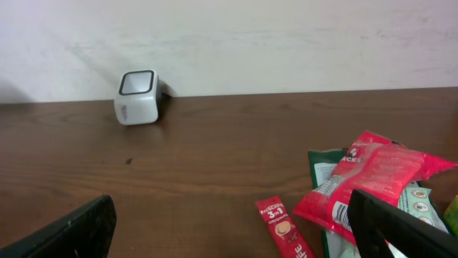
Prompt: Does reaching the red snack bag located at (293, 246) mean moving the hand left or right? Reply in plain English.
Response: Aligning the TCP with the red snack bag located at (293, 246) requires a shift to the right.

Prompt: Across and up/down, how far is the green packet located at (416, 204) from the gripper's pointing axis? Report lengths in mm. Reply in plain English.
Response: To line the gripper up with the green packet located at (416, 204) in its own frame, it should move 195 mm to the right and 99 mm down.

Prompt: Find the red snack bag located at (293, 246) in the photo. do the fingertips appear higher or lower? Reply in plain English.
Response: The fingertips are higher in the photo.

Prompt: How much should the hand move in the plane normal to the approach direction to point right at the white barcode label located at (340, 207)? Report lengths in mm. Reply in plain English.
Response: Aligning the claw with the white barcode label located at (340, 207) in the tool frame takes 113 mm to the right and 97 mm down.

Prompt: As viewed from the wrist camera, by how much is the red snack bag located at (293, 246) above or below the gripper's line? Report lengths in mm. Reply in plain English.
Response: The up/down offset of the red snack bag located at (293, 246) from the tool axis, in the gripper's own frame, is 140 mm down.

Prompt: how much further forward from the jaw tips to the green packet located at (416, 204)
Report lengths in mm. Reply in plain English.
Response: The approach-axis offset between the TCP and the green packet located at (416, 204) is 113 mm.

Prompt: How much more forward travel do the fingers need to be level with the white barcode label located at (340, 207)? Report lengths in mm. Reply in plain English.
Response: To be level with the white barcode label located at (340, 207), the gripper must still advance 106 mm.

